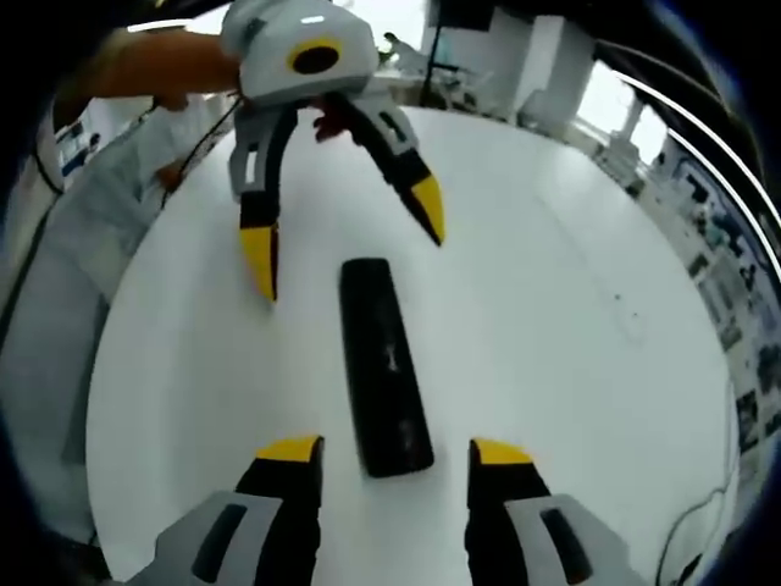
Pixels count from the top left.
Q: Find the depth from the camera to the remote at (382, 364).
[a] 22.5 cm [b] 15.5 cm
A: b
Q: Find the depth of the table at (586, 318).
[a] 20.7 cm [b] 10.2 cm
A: a
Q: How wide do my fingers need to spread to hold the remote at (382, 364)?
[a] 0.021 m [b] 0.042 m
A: b
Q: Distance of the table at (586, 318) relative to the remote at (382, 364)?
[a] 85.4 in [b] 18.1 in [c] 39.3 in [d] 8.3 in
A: d
